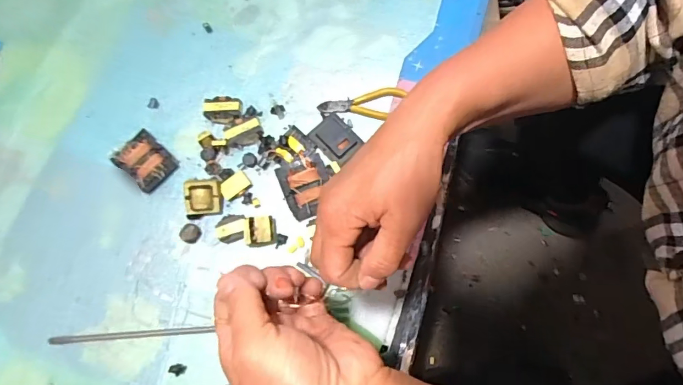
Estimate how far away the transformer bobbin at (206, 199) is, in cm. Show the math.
Opposite edges: (197, 179), (197, 219)
Real size ~ 4.3 cm
Size in the image = 219 - 179 = 40 px
Focal length ~ 440 px
Distance from the camera = focal length * real size / size in the image = 440 * 4.3 / 40 = 47.3 cm
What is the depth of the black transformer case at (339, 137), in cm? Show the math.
Opposite edges: (318, 123), (353, 155)
Real size ~ 5.3 cm
Size in the image = sqrt((353 - 318)**2 + (155 - 123)**2) = 47 px
Distance from the camera = focal length * real size / size in the image = 440 * 5.3 / 47 = 49.6 cm
